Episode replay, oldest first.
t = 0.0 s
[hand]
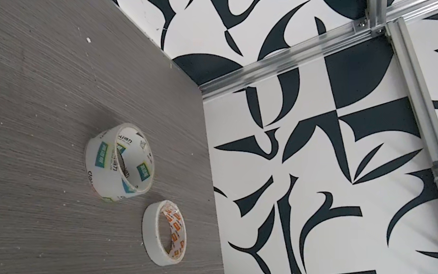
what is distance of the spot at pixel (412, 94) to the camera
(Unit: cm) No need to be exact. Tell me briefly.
The camera is 71 centimeters from the spot at pixel (412, 94).
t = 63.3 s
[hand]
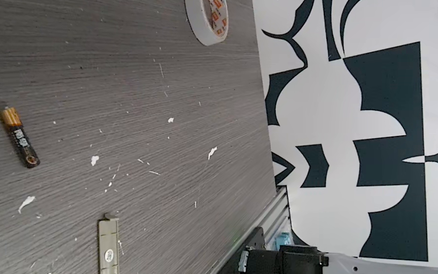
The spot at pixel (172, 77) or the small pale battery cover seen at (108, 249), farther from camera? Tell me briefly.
My answer is the spot at pixel (172, 77).
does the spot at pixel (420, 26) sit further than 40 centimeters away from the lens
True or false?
true
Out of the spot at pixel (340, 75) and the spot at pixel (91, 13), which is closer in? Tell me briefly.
I'd say the spot at pixel (91, 13).
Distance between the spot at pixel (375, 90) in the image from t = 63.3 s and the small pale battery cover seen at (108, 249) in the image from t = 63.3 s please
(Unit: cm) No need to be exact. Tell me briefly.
About 63 centimeters, straight-line.
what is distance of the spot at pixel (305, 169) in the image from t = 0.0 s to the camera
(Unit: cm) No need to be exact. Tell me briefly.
It's roughly 76 centimeters from the lens.
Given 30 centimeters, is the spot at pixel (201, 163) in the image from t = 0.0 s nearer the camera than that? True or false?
false
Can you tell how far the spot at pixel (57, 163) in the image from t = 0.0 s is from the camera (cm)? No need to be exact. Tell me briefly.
About 36 centimeters.
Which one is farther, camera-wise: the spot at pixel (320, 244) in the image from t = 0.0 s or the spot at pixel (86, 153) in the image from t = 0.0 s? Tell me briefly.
The spot at pixel (320, 244) in the image from t = 0.0 s is more distant.
